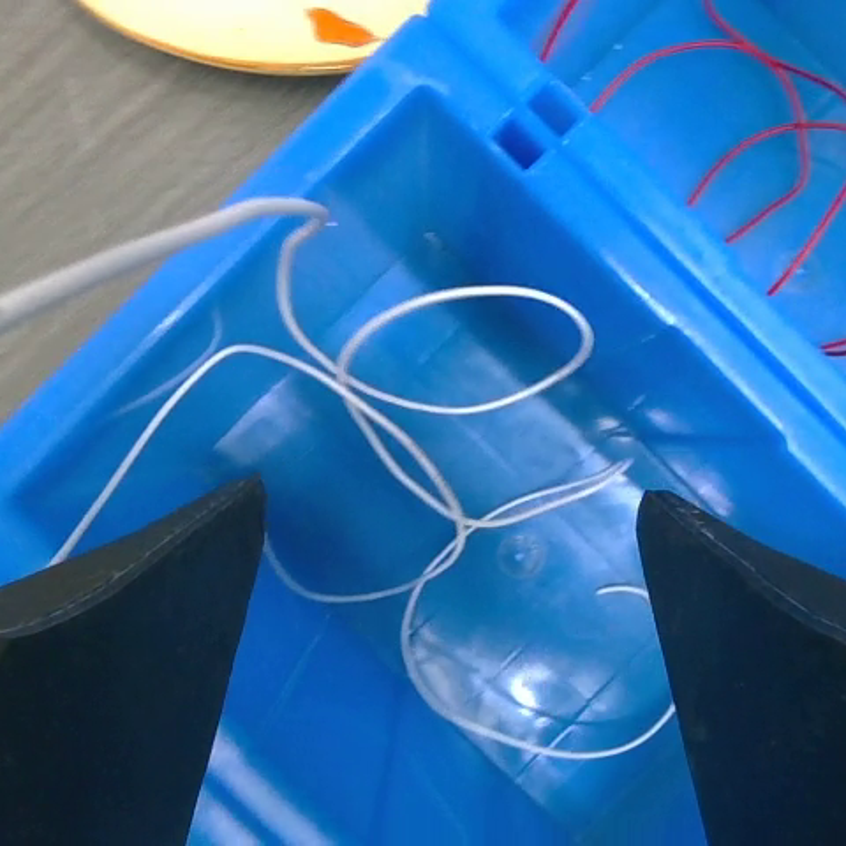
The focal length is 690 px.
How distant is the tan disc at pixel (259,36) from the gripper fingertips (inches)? 7.5
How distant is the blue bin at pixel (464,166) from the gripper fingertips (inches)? 3.3
